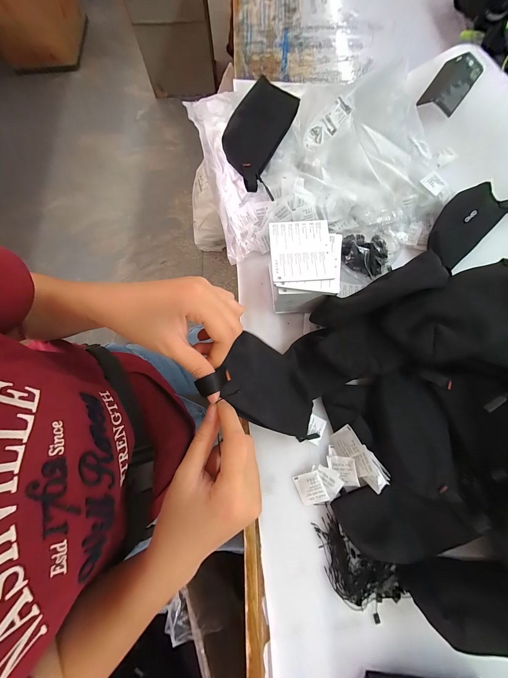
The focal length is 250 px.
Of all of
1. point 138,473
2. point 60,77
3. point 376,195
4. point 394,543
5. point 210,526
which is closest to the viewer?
point 210,526

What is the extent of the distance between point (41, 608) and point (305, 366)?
0.34 meters

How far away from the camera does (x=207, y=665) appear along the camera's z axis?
1.455ft

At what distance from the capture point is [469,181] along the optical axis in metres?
0.53

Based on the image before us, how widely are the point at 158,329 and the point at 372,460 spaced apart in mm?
328

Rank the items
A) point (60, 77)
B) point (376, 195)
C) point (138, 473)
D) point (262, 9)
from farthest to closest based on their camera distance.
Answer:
point (60, 77)
point (262, 9)
point (376, 195)
point (138, 473)

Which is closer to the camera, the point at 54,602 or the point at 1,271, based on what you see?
the point at 54,602

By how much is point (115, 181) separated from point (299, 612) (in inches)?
81.49

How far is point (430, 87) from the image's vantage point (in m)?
0.55

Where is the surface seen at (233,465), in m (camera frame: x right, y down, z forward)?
(-0.015, 0.093, 0.180)

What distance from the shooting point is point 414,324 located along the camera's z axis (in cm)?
32.8

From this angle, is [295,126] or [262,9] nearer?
[295,126]

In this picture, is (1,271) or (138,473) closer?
(1,271)

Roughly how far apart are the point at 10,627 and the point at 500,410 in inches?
20.33

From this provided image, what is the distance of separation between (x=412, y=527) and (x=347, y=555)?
9.5cm

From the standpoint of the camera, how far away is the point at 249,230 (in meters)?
0.45

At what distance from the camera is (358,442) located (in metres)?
0.35

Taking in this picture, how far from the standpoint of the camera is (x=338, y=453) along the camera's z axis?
36.4 cm

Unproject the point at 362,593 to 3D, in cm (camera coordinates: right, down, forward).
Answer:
(14.5, 34.0, 32.9)

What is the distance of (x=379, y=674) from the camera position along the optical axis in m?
0.30

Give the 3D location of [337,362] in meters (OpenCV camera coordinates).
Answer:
(0.121, 0.034, 0.358)

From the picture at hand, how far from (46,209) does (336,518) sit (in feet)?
6.32

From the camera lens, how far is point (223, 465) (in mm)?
181
